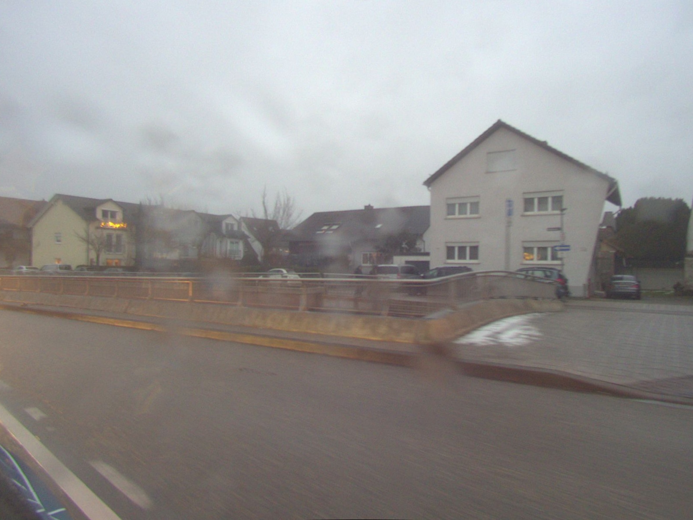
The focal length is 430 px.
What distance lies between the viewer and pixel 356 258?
43934mm

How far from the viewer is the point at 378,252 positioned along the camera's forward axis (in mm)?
38031

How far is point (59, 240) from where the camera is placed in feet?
169

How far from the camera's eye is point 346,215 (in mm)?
50145

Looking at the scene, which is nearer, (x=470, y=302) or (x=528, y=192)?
(x=470, y=302)

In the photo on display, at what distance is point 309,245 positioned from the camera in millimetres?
46783

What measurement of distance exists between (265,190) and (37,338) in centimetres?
1754

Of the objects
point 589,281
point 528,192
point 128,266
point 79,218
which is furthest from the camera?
point 128,266

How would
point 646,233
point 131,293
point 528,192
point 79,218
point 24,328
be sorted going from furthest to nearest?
point 79,218
point 646,233
point 528,192
point 131,293
point 24,328

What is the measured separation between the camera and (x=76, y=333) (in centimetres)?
993

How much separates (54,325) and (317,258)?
3763 cm

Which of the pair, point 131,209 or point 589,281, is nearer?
point 589,281

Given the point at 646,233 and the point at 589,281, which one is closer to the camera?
the point at 589,281

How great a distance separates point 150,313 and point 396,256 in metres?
24.6

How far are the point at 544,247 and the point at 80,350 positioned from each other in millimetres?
23187

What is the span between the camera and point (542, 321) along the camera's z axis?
848 centimetres

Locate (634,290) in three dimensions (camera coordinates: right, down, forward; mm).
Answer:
(16231, 1691, 23720)

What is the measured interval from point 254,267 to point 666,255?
43367 millimetres

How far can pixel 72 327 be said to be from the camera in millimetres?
11024

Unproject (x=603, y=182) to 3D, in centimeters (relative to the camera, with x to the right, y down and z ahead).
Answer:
(1368, -401, 2247)

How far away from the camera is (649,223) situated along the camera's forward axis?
44.4 meters

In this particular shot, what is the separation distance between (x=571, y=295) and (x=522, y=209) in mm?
5805

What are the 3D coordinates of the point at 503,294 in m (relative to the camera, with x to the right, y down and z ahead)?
(3.73, 0.79, 10.05)
